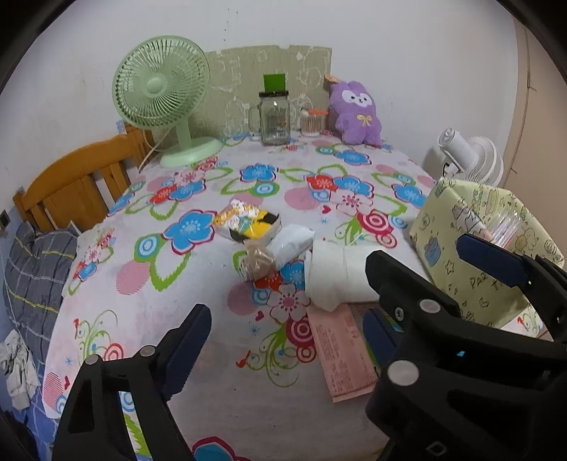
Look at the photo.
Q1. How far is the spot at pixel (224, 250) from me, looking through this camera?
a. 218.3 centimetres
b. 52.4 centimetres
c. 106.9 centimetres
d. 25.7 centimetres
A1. d. 25.7 centimetres

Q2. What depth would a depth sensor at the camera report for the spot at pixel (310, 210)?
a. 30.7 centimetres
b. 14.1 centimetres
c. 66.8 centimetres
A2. a. 30.7 centimetres

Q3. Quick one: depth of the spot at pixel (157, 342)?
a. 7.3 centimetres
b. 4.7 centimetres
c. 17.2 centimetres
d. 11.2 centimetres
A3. c. 17.2 centimetres

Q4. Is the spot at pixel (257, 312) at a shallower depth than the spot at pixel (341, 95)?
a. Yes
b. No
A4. a. Yes

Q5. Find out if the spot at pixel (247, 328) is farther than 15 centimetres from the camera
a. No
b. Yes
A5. b. Yes

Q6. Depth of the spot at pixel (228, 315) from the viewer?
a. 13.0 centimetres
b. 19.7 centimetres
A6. b. 19.7 centimetres

